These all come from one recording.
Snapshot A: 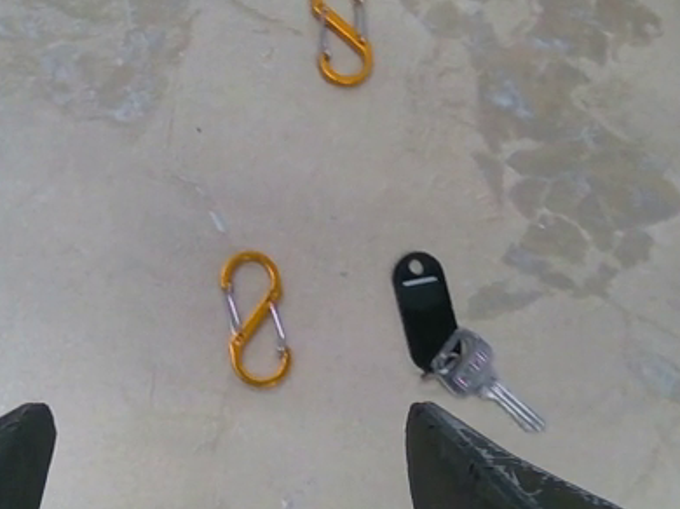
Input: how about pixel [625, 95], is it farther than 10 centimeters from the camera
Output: yep
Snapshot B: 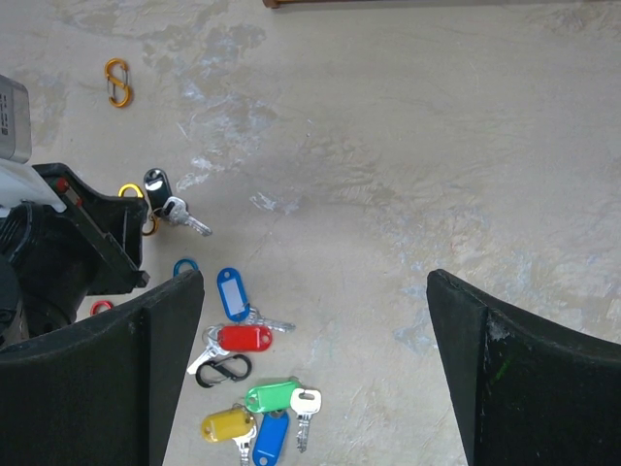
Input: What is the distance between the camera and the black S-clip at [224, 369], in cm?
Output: Maybe 33.3 centimeters.
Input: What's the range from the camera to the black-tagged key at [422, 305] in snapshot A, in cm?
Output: The camera is 27.4 centimeters from the black-tagged key at [422, 305] in snapshot A.
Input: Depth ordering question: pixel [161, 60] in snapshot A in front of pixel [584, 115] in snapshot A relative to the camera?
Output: yep
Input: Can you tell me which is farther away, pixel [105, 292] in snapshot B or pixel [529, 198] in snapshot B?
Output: Pixel [529, 198] in snapshot B is deeper.
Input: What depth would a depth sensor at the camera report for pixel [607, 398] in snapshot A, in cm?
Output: Somewhere near 28.8 centimeters.
